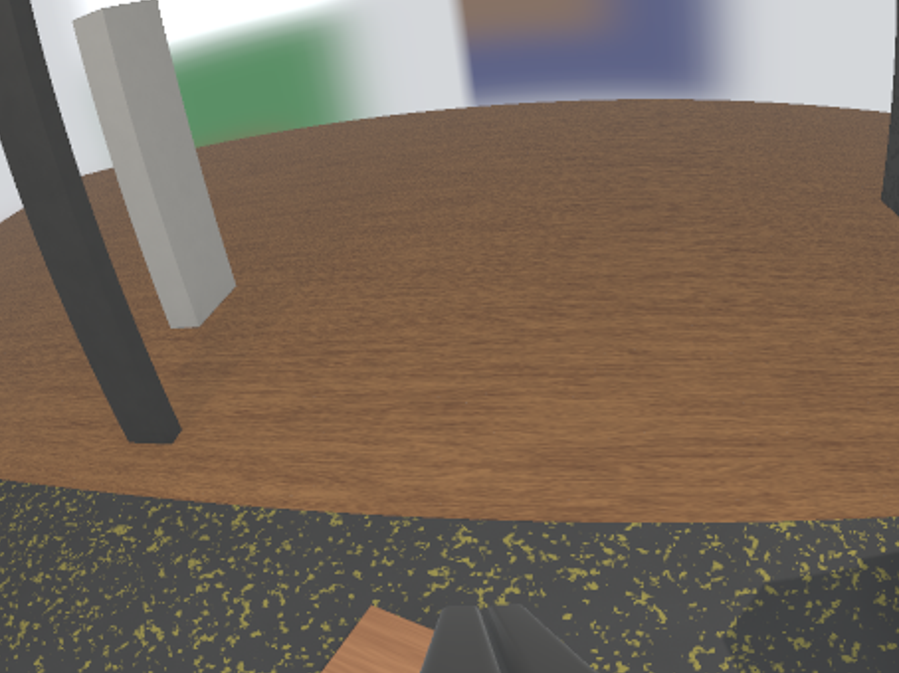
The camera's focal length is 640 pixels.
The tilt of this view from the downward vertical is 59 deg.
